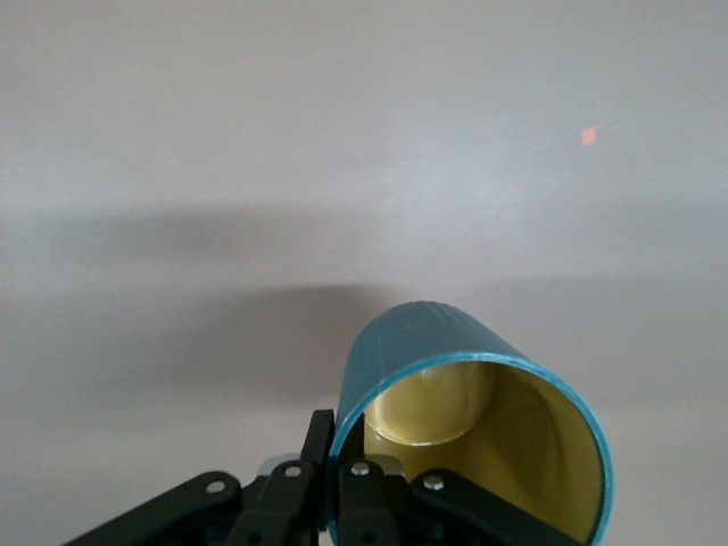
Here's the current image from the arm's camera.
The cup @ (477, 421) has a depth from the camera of 21.2 centimetres.
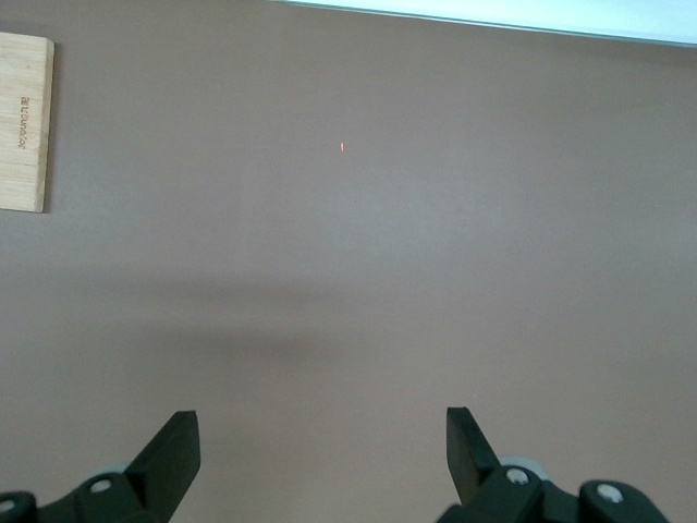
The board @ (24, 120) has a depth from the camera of 57.3 centimetres.
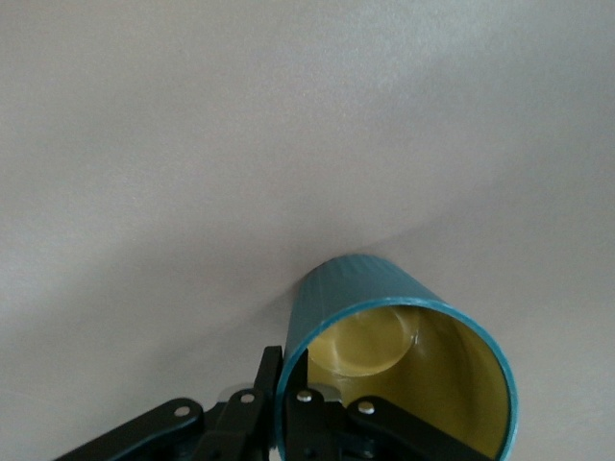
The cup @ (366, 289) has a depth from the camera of 13.7 centimetres.
